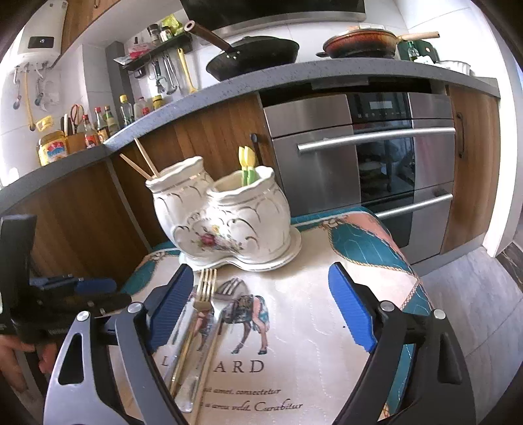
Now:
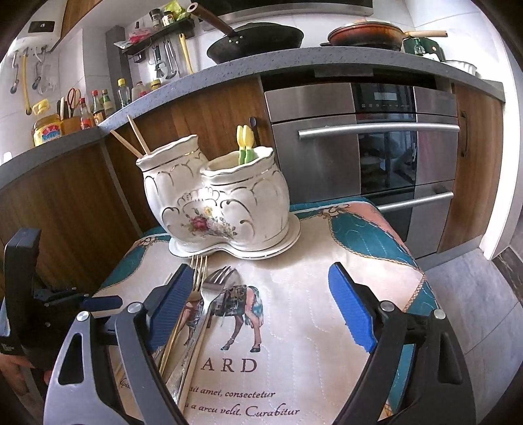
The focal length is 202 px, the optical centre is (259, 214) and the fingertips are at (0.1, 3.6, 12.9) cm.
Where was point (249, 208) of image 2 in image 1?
[254, 225]
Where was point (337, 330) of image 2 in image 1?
[337, 332]
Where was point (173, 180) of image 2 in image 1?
[182, 201]
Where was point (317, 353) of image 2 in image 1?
[318, 354]
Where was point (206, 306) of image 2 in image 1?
[217, 315]
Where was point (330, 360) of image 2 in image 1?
[331, 360]
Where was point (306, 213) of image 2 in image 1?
[307, 226]
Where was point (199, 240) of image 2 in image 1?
[208, 255]
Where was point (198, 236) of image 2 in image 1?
[207, 251]
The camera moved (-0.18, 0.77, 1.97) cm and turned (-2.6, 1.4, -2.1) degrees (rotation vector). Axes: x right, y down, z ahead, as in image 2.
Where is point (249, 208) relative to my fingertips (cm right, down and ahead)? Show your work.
Match in image 1: (254, 225)
Lens distortion: small
With the camera's turn undone = (254, 225) rotated by (2.6, -1.4, 2.1) degrees = (249, 216)
Shift in y = 216 - 208 = 8 px, too small to triangulate
Depth by eye ≈ 18.6 cm
Right of the camera = (x - centre x) · depth / focal length = (249 - 259) · 18.6 / 202 = -0.9 cm
Down from the camera = (y - centre y) · depth / focal length = (208 - 214) · 18.6 / 202 = -0.6 cm
From the fingertips = (right, down, depth) - fingertips = (-0.9, -0.6, 18.6) - (0.1, 3.6, 12.9) = (-1.0, -4.2, 5.7) cm
Between the fingers? no
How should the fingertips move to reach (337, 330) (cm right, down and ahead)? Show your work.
Match in image 1: (337, 332)
Lens distortion: large, but it mostly cancels out here
With the camera's turn undone = (337, 332) rotated by (2.6, -1.4, 2.1) degrees = (325, 322)
Shift in x = 325 - 337 = -12 px
Pixels from centre = 325 - 259 = 66 px
Depth = (focal length · move right - pixels from centre · move ahead) / shift = (202 · (-0.18) - 66 · 1.97) / (-12) = (-36.36 - 130.02) / (-12) = -166.38 / (-12) = 13.9 cm
Right of the camera ≈ 6.5 cm
Down from the camera ≈ 9.7 cm
From the fingertips = (right, down, depth) - fingertips = (6.5, 9.7, 13.9) - (0.1, 3.6, 12.9) = (6.4, 6.1, 1.0) cm
Between the fingers? no
